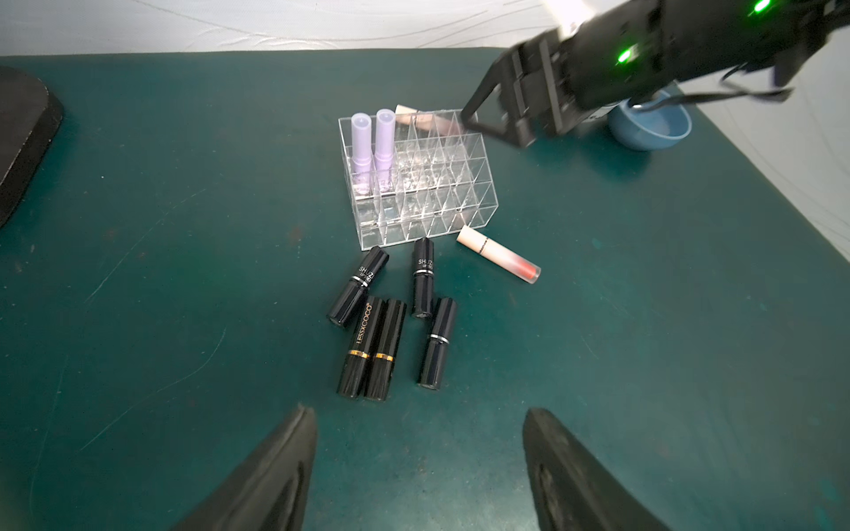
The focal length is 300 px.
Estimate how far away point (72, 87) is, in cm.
33.5
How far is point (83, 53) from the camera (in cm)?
36.1
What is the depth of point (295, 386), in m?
0.239
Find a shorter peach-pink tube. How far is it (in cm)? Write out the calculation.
Pixel: (497, 253)
Endpoints: (460, 232), (538, 277)
Apparent size = √((538 - 460)² + (277 - 232)²) = 90 px
Actual size ≈ 9.1 cm
Depth = focal length × actual size / apparent size = 300 × 9.1 / 90 = 30.3 cm
